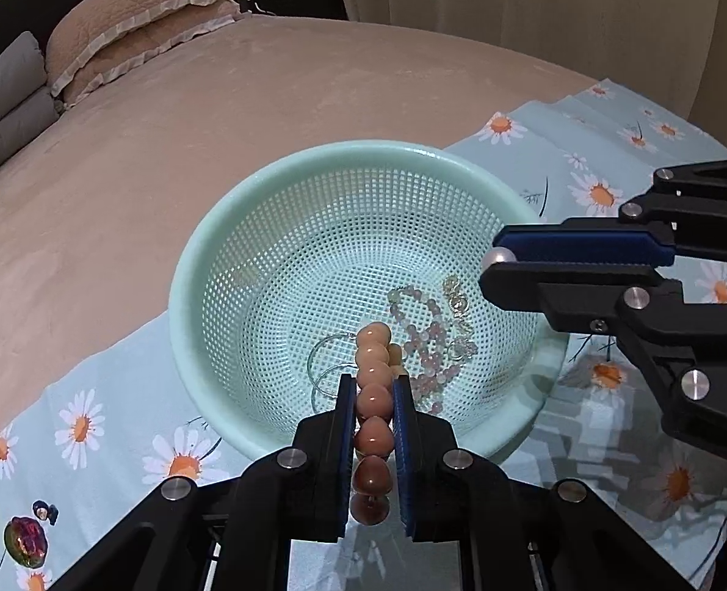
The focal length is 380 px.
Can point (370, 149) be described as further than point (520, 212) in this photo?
Yes

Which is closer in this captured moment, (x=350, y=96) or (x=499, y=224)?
(x=499, y=224)

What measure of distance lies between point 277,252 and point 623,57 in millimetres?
1070

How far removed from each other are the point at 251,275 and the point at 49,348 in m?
0.228

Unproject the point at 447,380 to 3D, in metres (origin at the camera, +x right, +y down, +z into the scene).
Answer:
(0.053, 0.053, 0.228)

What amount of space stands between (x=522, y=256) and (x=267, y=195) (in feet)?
0.566

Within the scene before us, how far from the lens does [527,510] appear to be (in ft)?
0.213

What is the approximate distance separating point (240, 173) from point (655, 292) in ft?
1.262

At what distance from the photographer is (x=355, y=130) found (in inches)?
15.64

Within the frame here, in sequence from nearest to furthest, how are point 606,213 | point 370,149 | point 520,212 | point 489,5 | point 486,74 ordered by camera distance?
point 520,212 → point 370,149 → point 606,213 → point 486,74 → point 489,5

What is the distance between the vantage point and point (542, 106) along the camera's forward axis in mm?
385

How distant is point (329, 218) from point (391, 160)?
65 millimetres

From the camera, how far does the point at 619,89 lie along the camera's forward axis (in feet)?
1.531

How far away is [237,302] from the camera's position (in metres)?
0.234

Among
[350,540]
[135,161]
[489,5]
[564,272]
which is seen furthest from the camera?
[489,5]

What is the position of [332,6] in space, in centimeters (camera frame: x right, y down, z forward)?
(-14.2, -128.2, 130.7)

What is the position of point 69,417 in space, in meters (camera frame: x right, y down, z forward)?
(-0.230, 0.096, 0.216)

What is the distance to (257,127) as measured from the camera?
431mm

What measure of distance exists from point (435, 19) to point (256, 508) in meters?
1.532

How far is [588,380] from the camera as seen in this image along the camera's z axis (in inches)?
8.13

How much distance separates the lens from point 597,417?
0.192 m

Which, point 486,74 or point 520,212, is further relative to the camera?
point 486,74

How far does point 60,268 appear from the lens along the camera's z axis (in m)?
0.324
